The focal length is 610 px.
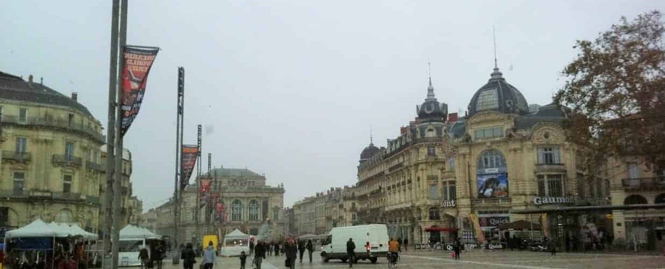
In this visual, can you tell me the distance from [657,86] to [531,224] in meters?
32.8

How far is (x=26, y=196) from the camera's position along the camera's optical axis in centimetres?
5056

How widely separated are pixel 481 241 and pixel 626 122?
3304 centimetres

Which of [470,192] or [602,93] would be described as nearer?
[602,93]

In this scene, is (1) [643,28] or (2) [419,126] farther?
(2) [419,126]

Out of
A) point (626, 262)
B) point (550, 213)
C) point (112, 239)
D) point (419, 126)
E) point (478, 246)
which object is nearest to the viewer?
point (112, 239)

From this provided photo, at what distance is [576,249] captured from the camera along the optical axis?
46000mm

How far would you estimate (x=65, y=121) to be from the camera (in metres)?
53.9

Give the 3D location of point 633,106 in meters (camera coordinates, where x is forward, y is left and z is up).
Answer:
(24.16, -11.84, 1.09)

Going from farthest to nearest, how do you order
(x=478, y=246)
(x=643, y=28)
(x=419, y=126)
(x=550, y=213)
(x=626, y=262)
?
(x=419, y=126) → (x=478, y=246) → (x=550, y=213) → (x=626, y=262) → (x=643, y=28)

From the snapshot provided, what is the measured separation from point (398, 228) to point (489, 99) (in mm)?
20333

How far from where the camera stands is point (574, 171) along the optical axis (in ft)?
194

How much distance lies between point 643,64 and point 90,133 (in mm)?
47766

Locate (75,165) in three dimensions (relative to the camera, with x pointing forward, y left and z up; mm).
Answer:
(54594, 22835, -2795)

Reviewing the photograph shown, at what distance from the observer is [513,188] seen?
58938mm

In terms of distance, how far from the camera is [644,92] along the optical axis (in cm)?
2312

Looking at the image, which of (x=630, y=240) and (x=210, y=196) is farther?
(x=210, y=196)

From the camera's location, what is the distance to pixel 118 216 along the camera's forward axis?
15031 millimetres

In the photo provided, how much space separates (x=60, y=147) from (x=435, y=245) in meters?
35.7

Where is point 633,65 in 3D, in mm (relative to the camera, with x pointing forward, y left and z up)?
(23562, -11546, 2649)

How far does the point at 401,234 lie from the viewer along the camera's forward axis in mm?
74812

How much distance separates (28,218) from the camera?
50.4m

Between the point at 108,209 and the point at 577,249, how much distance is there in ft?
130
